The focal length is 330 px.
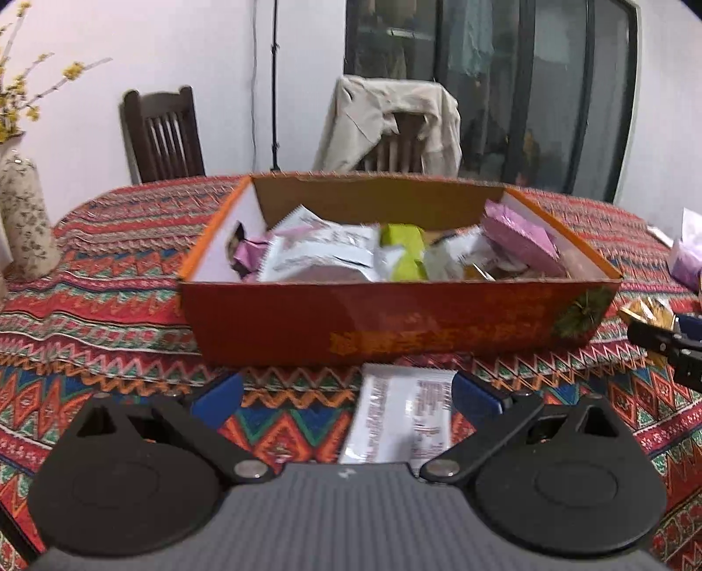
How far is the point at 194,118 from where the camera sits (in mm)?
907

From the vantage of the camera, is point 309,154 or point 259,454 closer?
point 259,454

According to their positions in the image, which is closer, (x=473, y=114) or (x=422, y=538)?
(x=422, y=538)

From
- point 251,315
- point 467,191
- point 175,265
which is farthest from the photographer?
point 467,191

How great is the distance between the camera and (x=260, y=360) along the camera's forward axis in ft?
0.69

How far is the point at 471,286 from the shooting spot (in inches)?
7.17

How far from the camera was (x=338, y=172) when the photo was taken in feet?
3.91

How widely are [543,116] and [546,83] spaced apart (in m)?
0.26

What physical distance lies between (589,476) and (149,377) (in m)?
0.24

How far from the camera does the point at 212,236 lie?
8.80 inches

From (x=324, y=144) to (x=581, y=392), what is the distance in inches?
48.49

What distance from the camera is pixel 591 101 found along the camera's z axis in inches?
63.85

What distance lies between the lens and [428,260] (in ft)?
0.90

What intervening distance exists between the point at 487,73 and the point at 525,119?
49.6 cm

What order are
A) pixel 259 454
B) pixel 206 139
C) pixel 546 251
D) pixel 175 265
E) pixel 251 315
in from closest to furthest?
pixel 259 454 < pixel 251 315 < pixel 546 251 < pixel 175 265 < pixel 206 139

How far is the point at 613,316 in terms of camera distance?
0.887ft

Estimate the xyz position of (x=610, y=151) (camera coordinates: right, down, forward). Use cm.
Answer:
(216.4, -117.7, 185.9)

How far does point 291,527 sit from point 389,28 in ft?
7.40

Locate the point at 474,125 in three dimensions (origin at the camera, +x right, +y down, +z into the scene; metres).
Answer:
(0.908, -1.210, 2.016)

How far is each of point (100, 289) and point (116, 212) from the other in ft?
0.90

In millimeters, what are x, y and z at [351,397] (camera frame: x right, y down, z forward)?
(2, 64, 197)

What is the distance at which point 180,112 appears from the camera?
33.20 inches

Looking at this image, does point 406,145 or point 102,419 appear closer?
point 102,419
